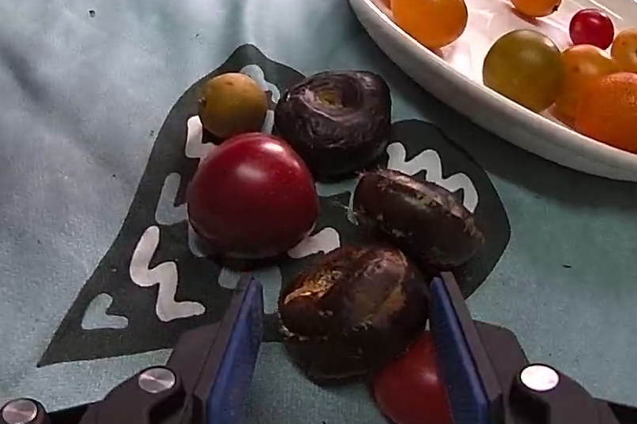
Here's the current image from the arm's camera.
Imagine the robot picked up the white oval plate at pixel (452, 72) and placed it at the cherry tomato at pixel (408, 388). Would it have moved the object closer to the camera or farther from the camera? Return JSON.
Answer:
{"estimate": "closer"}
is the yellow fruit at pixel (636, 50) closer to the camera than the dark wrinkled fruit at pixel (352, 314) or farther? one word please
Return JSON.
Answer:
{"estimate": "farther"}
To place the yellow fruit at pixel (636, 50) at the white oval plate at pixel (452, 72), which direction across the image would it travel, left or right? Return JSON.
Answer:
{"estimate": "left"}
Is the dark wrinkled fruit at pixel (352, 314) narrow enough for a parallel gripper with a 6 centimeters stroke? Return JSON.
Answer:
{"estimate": true}
